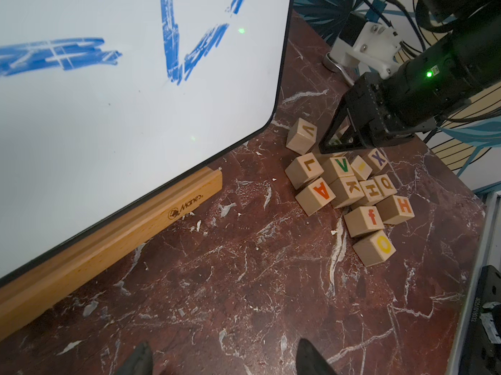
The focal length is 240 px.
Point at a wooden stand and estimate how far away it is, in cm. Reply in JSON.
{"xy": [22, 299], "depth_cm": 13.8}
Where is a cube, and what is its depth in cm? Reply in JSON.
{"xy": [375, 249], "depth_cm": 29.0}
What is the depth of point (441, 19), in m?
0.197
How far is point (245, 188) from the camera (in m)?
0.298
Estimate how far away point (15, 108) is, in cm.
11.2
